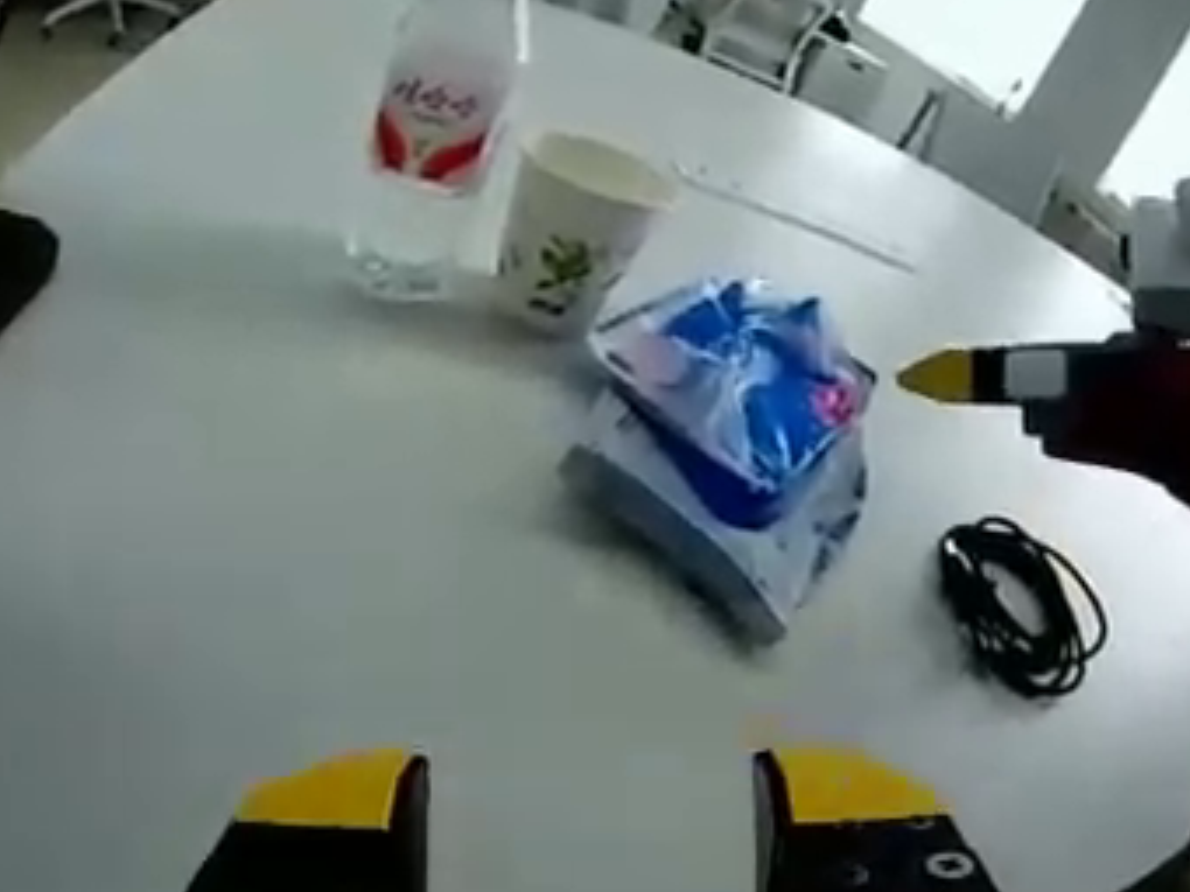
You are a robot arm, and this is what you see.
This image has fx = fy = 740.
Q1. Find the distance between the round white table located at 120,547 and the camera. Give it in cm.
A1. It's 18.8 cm away.

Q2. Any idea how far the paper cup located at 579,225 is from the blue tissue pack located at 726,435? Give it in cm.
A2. Best guess: 10.6 cm.

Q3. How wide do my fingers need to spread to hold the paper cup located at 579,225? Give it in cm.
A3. My estimate is 5.6 cm.

